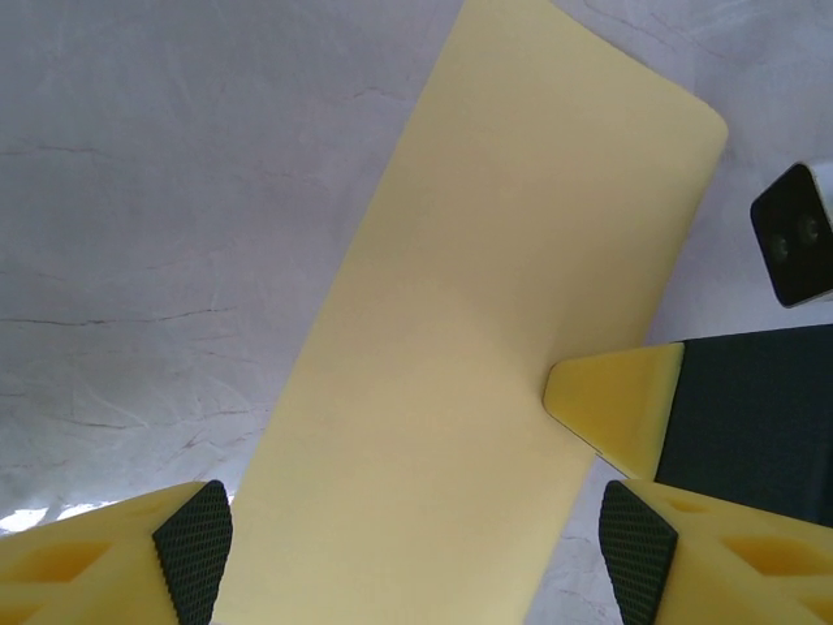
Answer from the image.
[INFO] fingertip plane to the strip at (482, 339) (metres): 0.078
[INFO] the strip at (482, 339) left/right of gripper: right
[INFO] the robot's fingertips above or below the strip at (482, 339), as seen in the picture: below
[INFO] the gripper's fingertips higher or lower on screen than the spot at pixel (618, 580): higher
